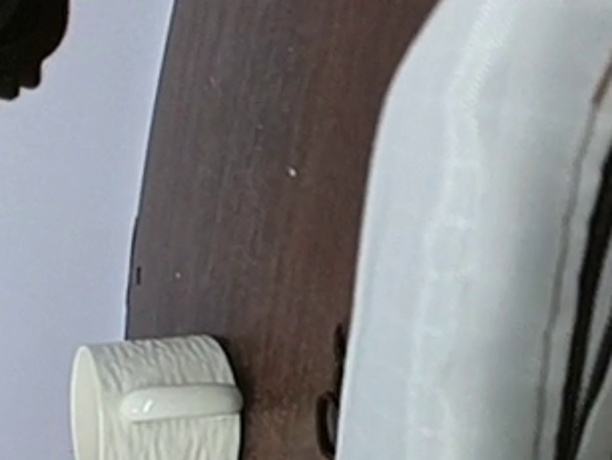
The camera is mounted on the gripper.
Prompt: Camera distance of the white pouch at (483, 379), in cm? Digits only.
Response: 6.9

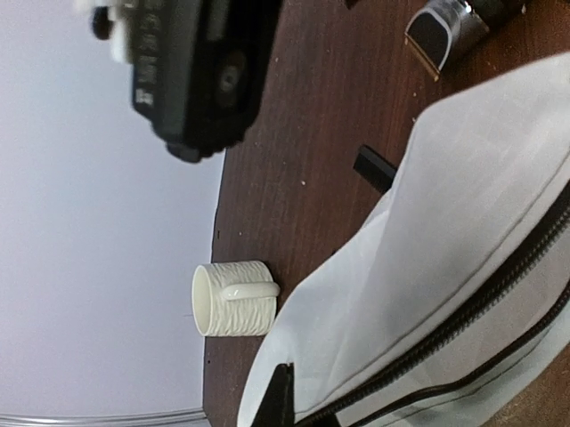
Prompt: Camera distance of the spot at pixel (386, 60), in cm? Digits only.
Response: 23.4

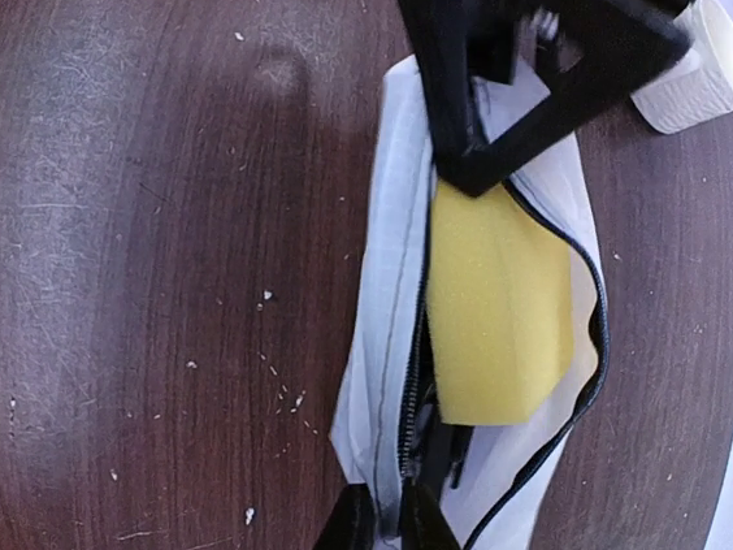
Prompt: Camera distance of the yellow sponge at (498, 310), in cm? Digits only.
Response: 11.2

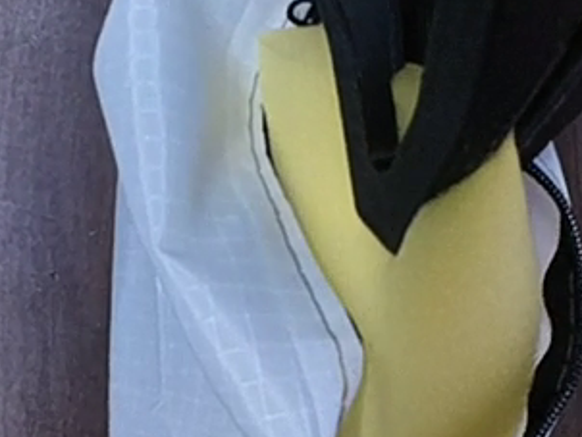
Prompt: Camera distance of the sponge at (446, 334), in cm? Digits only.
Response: 10.0

